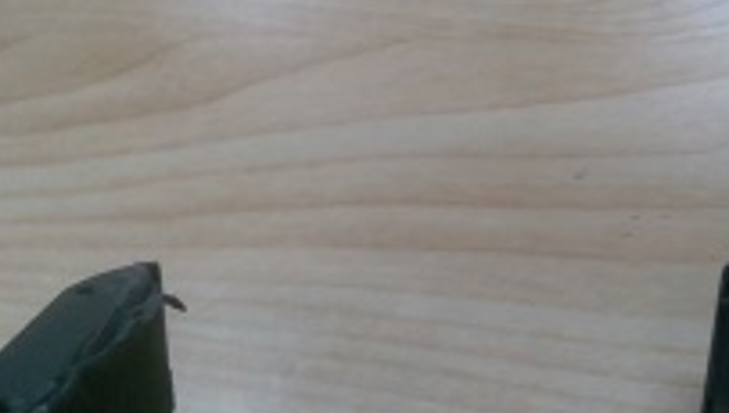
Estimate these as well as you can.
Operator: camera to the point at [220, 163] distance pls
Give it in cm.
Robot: 16.2 centimeters.
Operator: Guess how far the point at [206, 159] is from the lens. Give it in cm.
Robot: 16.3 centimeters.
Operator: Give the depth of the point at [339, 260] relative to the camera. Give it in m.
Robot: 0.138 meters.
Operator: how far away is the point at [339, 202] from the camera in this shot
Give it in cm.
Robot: 14.6 centimeters.
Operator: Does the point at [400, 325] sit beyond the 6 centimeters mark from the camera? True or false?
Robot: True.
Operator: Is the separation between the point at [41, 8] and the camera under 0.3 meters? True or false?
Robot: True.
